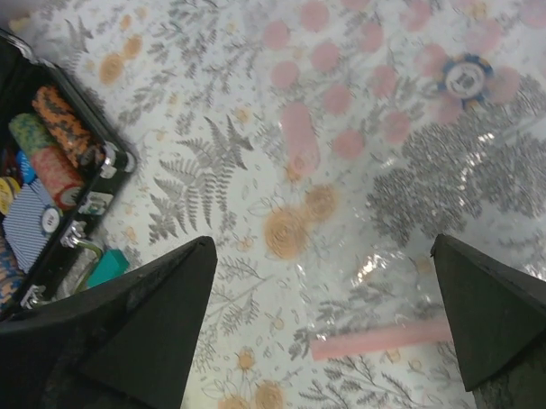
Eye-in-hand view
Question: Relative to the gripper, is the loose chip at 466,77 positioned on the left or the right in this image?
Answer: Right.

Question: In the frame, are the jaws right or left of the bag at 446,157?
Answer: Left.

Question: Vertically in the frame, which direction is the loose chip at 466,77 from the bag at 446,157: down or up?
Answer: Up.

